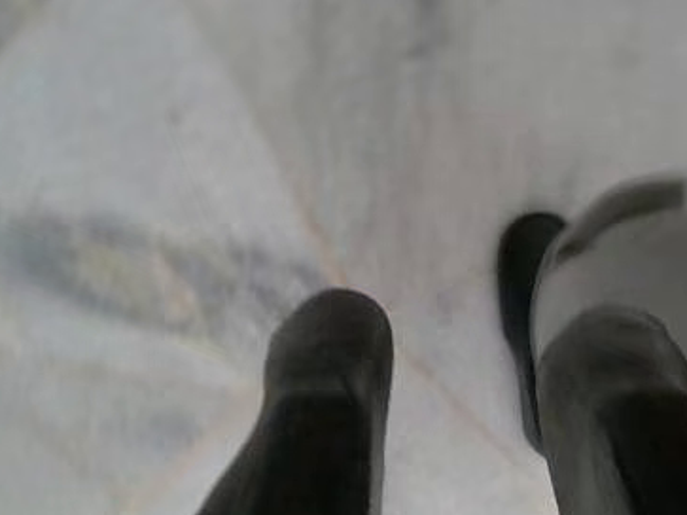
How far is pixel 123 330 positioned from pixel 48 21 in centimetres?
24.0

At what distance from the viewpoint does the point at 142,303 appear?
24.22 inches

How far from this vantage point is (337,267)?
598 millimetres

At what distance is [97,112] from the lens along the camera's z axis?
2.001 feet

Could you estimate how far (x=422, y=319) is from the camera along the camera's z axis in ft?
1.948

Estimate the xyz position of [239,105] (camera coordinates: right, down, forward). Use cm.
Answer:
(-7.8, -11.5, 59.9)

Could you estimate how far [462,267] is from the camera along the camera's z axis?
0.589 metres

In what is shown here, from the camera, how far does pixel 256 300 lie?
23.88 inches

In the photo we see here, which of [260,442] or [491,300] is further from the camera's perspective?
[491,300]

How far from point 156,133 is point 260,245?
4.55 inches

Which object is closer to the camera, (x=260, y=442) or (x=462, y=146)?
(x=260, y=442)

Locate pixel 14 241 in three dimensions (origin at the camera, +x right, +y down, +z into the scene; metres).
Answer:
(-0.257, -0.011, 0.623)

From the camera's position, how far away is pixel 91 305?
2.033 ft

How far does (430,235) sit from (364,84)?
0.410 feet

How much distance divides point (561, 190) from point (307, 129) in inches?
7.86

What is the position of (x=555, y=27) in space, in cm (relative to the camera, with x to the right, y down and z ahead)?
(15.9, -17.2, 57.3)

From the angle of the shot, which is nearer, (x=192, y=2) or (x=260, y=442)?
(x=260, y=442)

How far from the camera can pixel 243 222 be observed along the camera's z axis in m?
0.604

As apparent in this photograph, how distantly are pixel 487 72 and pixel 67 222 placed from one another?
0.344 m

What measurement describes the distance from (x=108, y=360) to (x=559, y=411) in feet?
1.896

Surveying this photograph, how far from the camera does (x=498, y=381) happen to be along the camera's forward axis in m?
0.590
